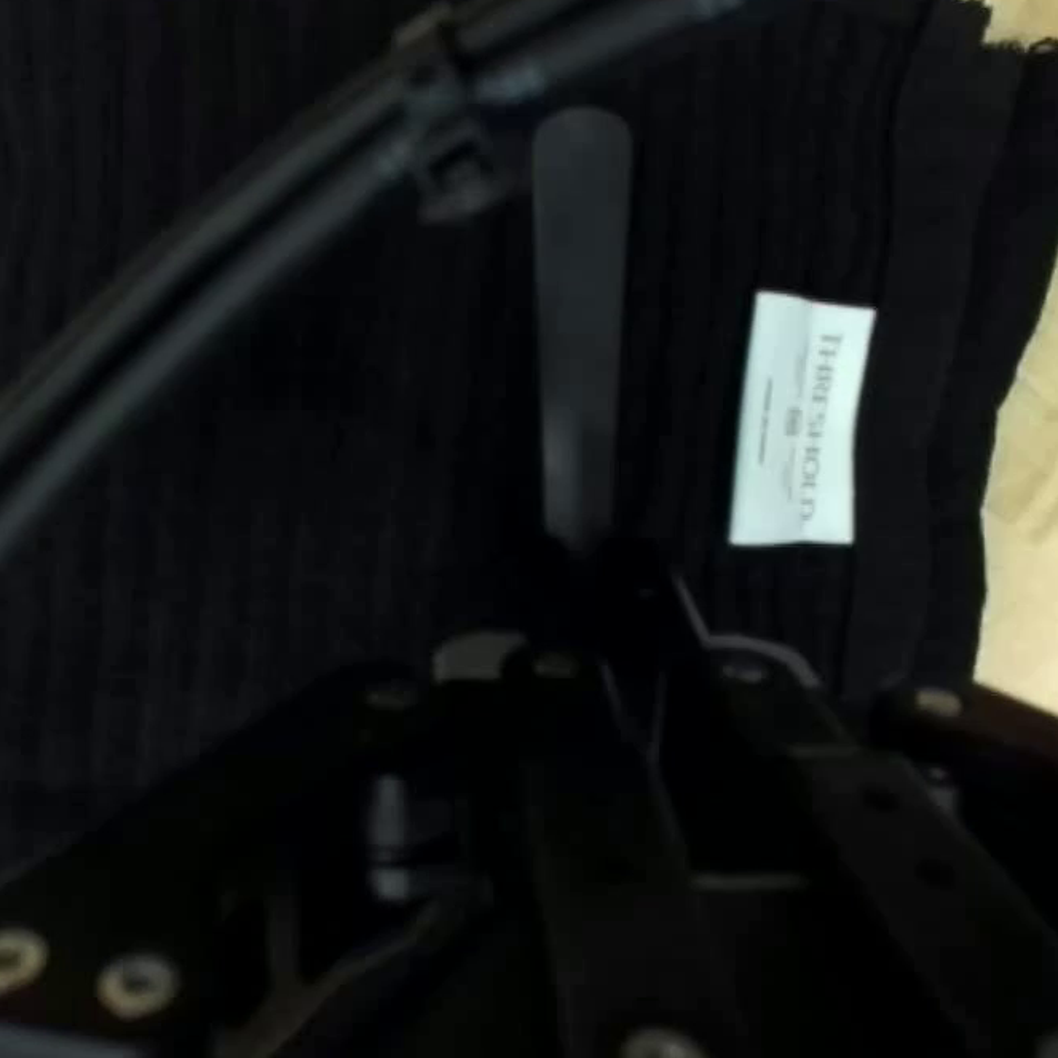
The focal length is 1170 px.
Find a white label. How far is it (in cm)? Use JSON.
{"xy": [803, 418], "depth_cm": 18.8}
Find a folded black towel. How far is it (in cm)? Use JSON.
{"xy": [251, 594], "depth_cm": 18.5}
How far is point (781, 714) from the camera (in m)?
0.119
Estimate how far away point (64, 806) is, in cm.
19.0
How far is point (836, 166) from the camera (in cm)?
18.5
